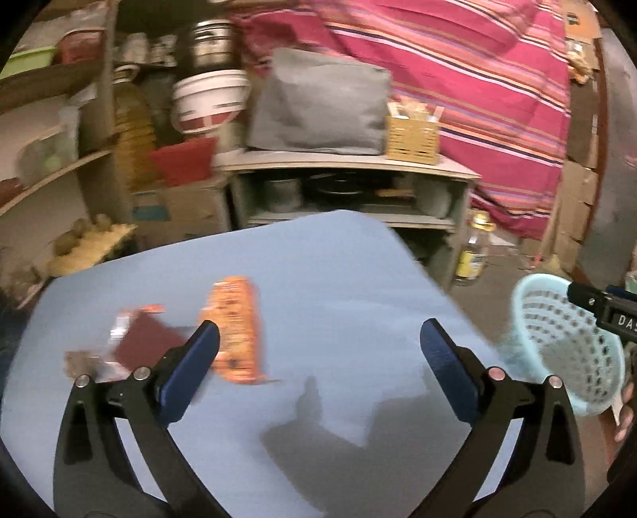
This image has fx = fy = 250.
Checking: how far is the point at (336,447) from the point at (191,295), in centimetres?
25.3 centimetres.
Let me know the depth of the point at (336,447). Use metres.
0.147 metres.
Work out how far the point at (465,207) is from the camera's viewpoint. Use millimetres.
686 millimetres.
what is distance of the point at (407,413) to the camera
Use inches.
6.5 inches.
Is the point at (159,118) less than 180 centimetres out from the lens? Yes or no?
Yes.
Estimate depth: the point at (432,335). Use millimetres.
94 millimetres.
